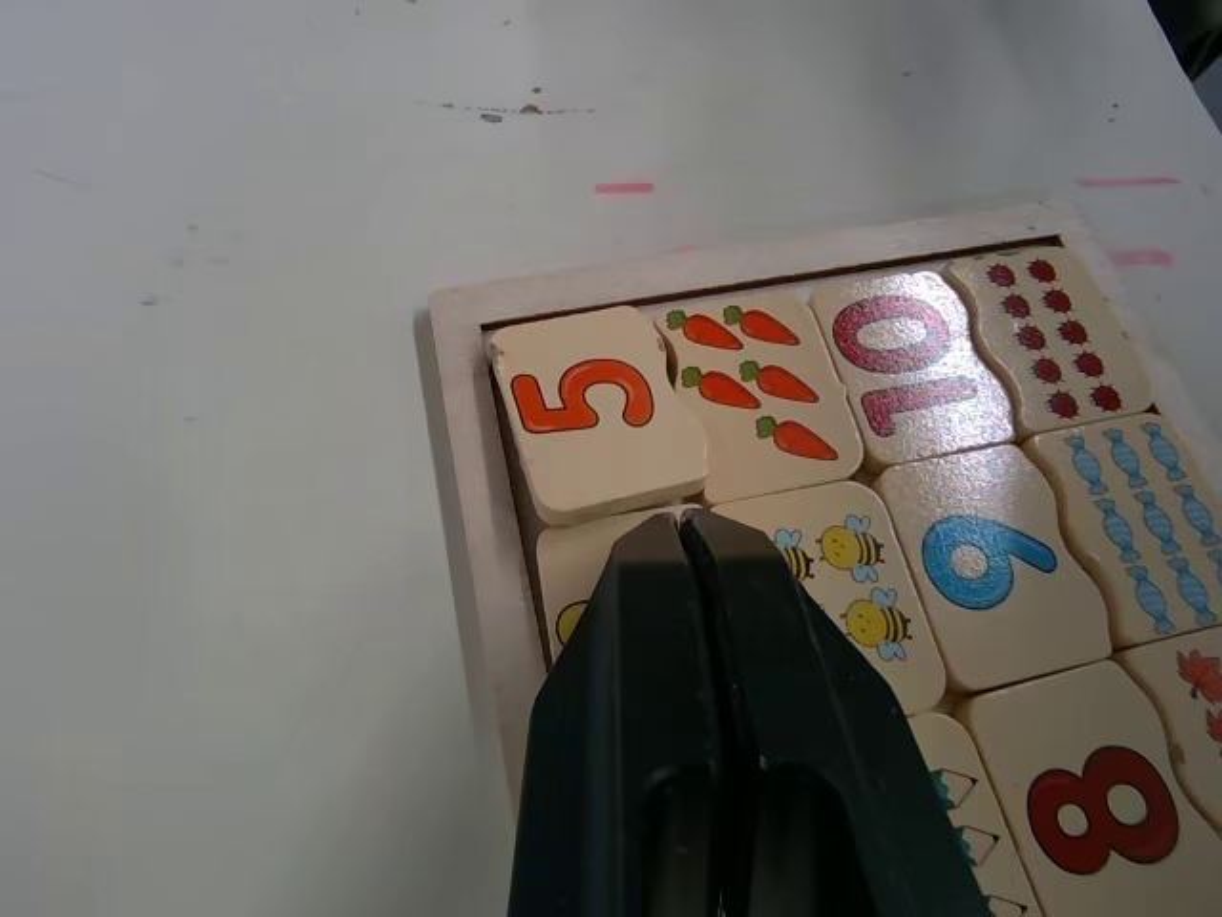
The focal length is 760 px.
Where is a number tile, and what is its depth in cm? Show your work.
Location: (1016, 612)
Endpoints: (955, 456), (1039, 673)
Size in pixels = √((1039 − 955)² + (673 − 456)²) = 233 px
Actual size ≈ 3.5 cm
Distance from the camera = focal length × actual size ÷ size in pixels = 760 × 3.5 ÷ 233 = 11.4 cm
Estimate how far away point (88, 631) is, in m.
0.109
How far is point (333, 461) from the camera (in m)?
0.122
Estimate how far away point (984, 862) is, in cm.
9.9
